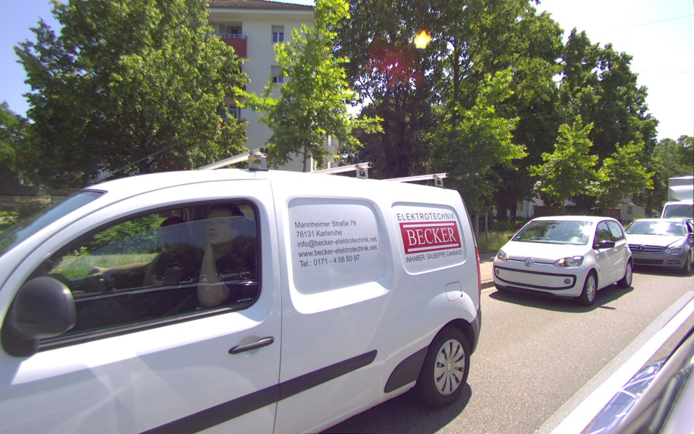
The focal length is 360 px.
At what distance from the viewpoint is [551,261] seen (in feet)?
20.0

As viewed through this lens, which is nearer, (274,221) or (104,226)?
(104,226)

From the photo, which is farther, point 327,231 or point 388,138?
point 388,138

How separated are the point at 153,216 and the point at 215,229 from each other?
390 mm

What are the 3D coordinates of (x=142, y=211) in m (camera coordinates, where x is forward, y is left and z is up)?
(1.57, 0.87, 0.01)

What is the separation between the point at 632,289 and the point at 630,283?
306 millimetres

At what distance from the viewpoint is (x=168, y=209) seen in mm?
1676

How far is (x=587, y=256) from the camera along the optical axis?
234 inches

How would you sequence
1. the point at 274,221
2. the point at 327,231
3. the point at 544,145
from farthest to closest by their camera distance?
the point at 544,145 > the point at 327,231 > the point at 274,221

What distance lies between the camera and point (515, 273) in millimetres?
6376

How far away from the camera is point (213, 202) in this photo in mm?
1843

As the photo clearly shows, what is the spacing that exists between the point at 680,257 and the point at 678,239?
2.38ft

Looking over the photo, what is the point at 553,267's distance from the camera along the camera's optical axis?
19.6 feet

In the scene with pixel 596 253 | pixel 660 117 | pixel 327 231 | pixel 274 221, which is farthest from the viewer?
pixel 660 117

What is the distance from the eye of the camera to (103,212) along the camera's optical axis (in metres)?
1.53

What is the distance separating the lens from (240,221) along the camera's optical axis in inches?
79.8

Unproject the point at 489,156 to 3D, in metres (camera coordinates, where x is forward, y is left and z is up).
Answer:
(12.50, -5.14, 1.89)

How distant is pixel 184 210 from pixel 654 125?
41.3 meters

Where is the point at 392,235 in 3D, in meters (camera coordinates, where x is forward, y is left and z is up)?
(2.54, -0.35, -0.16)

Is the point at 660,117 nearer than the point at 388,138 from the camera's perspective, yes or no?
No

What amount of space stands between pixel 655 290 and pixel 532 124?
1928 cm

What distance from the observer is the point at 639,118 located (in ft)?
105

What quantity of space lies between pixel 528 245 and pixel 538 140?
2078 cm
